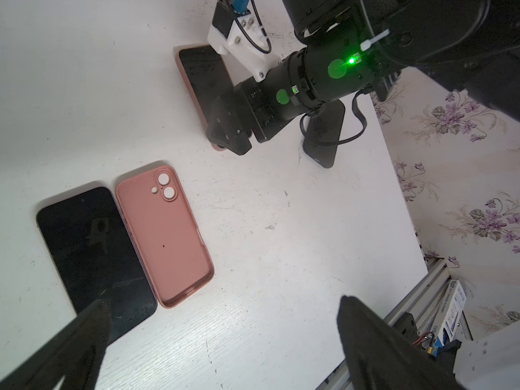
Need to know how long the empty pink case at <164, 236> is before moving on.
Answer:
15.4 centimetres
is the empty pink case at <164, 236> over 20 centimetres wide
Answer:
no
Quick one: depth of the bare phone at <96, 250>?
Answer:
25.2 centimetres
